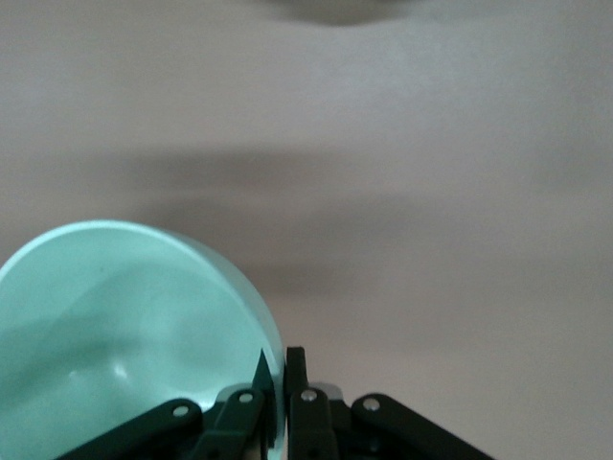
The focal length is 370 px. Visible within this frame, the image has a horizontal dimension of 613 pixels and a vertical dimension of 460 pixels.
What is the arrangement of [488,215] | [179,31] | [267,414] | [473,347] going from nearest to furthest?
1. [267,414]
2. [179,31]
3. [488,215]
4. [473,347]

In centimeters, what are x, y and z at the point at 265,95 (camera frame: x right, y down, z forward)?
(-2.9, -9.3, 25.2)

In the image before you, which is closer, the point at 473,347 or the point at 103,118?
the point at 103,118

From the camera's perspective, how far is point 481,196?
266 mm

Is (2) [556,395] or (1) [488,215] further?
(2) [556,395]

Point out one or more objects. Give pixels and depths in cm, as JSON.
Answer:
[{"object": "green bowl", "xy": [124, 325], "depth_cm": 18.5}]

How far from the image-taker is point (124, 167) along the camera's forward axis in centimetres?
26.9

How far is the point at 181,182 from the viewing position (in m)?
0.270

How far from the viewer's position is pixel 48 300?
15.5 cm

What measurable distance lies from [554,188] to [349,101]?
6.25 inches

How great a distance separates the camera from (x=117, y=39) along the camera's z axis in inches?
9.66

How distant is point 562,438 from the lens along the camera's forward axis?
1.042 feet

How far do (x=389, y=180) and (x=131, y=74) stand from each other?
0.632 ft

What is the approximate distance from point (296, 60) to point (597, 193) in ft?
0.758

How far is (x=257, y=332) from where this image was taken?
131 mm

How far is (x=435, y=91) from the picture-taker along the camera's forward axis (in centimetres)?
24.8

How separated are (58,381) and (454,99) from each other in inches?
10.84

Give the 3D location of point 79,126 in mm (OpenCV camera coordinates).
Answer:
(-163, -75, 262)
